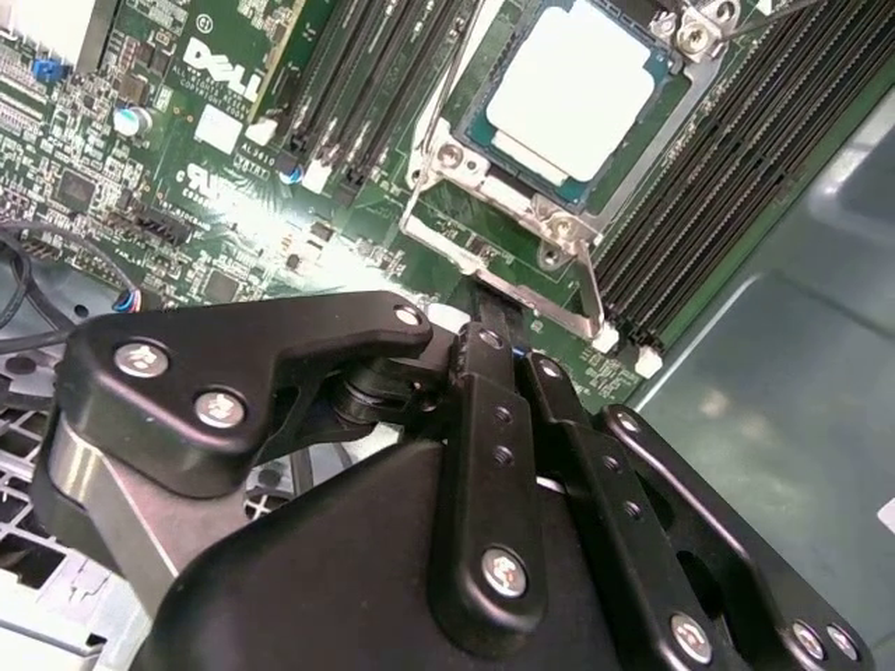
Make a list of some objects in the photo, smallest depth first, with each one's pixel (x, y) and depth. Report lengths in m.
1. black memory slot: [402, 28]; 0.175 m
2. black memory slot: [325, 56]; 0.177 m
3. black memory slot: [867, 65]; 0.181 m
4. black memory slot: [315, 126]; 0.185 m
5. black cable: [299, 460]; 0.186 m
6. black memory slot: [372, 151]; 0.191 m
7. green circuit board: [151, 155]; 0.192 m
8. black memory slot: [646, 220]; 0.200 m
9. black memory slot: [701, 213]; 0.201 m
10. black cable: [38, 299]; 0.209 m

